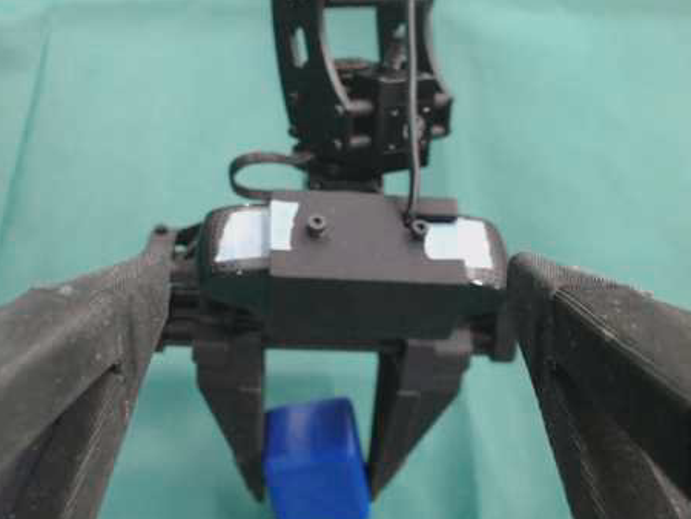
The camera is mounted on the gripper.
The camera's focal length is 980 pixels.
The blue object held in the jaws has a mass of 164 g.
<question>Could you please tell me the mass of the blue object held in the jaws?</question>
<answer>164 g</answer>
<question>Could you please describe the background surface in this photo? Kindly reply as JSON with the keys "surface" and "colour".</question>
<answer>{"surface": "cloth-like sheet", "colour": "pale green"}</answer>
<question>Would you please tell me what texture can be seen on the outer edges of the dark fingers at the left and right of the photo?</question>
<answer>Fine ridges</answer>
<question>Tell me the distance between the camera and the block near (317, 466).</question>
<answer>0.351 meters</answer>
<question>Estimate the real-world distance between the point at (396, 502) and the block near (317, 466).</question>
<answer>0.096 meters</answer>
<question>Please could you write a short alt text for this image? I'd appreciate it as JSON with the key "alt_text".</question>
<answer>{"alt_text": "A black robotic gripper holding a blue block, seen between two dark gripper fingers at the sides of the view."}</answer>
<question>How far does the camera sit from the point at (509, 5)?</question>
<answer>0.629 meters</answer>
